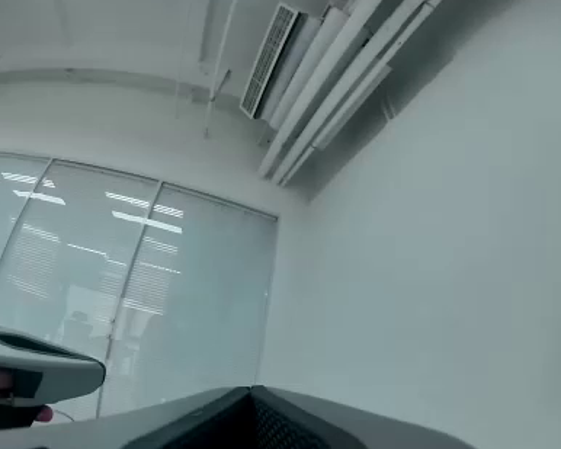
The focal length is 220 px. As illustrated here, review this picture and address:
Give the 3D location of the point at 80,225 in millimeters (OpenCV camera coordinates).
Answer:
(-1535, -73, 1335)

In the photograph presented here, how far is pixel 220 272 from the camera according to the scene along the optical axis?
1.664 meters

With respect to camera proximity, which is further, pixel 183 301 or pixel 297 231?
pixel 297 231

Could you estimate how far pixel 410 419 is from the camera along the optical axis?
58.0cm

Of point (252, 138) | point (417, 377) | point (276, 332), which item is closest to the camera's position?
point (417, 377)

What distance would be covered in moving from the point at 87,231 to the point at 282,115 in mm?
1803

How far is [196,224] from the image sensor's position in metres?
1.774

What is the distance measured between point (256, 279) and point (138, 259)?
95.3 cm

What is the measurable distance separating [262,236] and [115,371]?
5.250 feet

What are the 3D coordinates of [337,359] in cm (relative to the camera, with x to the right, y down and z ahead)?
(35.5, 76.5, 110.2)

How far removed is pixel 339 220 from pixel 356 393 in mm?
1212

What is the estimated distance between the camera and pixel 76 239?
50.24 inches

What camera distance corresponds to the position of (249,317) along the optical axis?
159.2 centimetres

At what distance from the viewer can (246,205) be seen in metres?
2.055

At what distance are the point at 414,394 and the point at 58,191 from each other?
8.891 feet

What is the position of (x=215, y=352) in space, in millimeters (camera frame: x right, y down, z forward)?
(-463, 912, 1352)

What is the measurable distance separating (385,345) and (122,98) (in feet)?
10.914

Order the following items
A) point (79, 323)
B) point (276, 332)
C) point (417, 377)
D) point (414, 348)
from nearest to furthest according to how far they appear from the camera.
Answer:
point (417, 377)
point (414, 348)
point (79, 323)
point (276, 332)

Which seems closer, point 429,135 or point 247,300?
point 429,135

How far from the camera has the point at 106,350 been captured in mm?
1027

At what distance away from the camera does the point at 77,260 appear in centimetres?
121.2

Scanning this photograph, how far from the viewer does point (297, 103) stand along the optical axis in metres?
1.642

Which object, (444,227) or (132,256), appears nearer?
(444,227)
